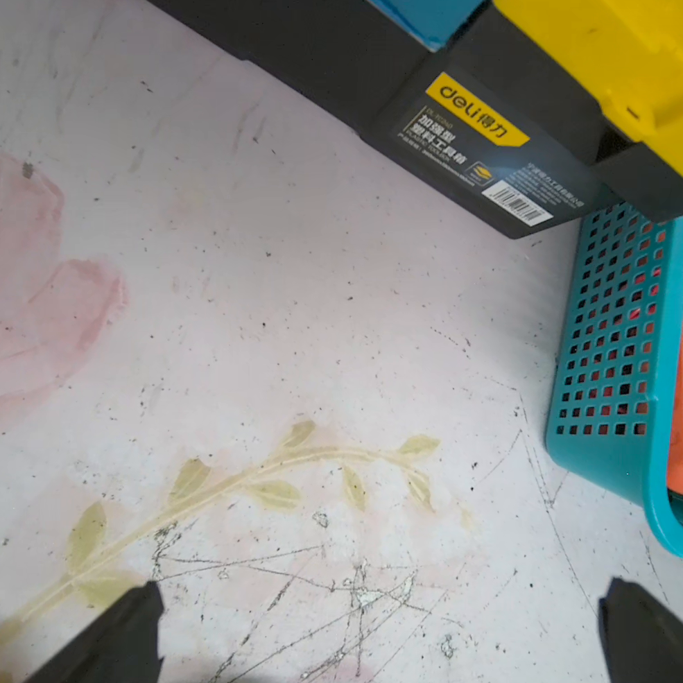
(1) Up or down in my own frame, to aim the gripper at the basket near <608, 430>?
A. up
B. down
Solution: B
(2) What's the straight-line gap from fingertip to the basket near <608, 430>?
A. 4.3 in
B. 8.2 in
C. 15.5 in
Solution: B
